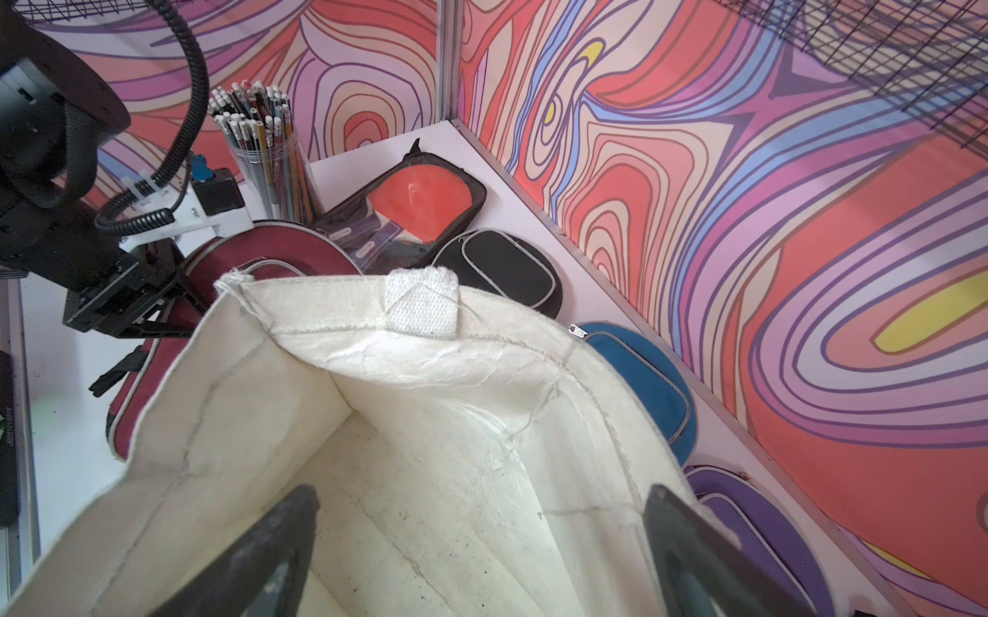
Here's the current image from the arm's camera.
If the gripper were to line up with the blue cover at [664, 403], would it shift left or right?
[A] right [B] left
A
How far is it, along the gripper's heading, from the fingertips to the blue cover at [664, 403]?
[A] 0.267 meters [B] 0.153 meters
A
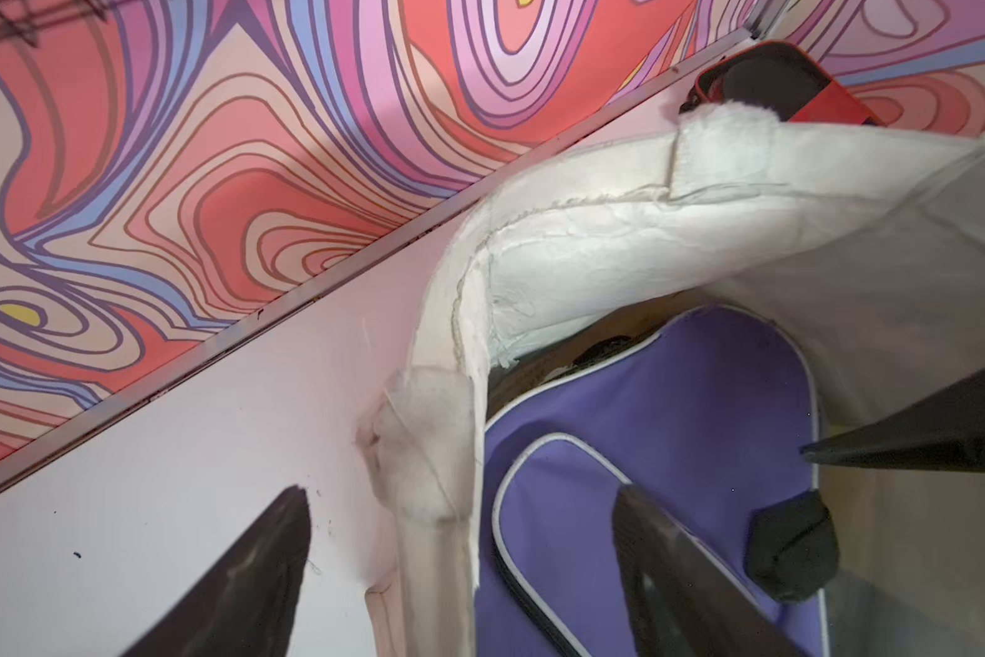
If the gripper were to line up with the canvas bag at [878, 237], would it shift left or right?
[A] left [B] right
B
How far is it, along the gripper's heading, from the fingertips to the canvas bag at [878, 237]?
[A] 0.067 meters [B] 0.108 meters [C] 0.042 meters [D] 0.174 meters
B
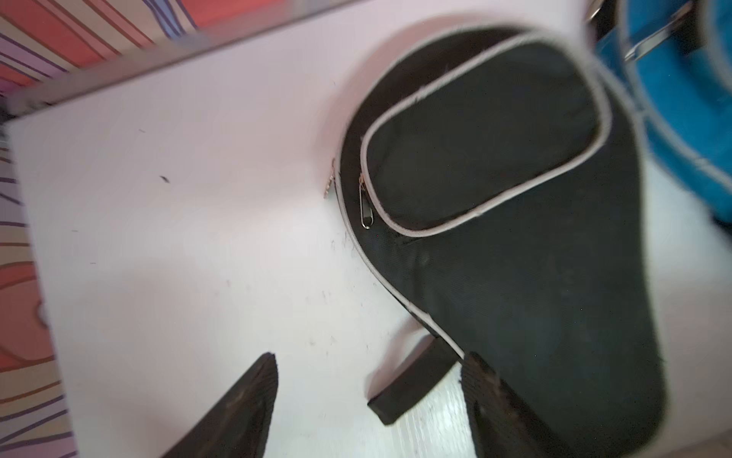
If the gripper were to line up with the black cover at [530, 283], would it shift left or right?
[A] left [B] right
B
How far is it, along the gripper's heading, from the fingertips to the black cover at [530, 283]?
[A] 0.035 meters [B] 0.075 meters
B
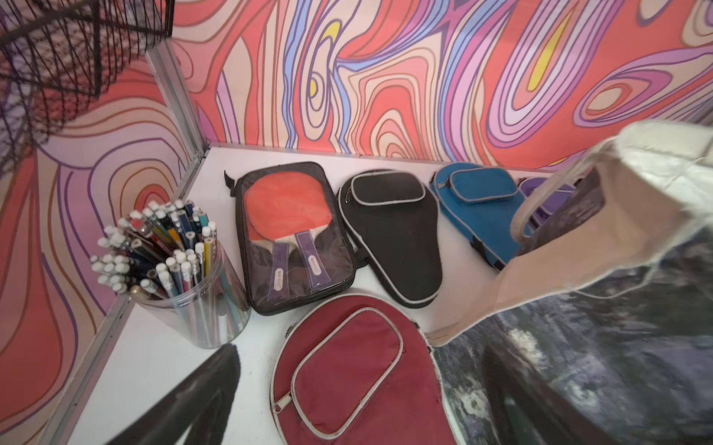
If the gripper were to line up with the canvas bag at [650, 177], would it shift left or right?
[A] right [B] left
A
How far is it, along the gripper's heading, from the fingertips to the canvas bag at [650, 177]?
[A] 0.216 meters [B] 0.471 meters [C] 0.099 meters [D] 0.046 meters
C
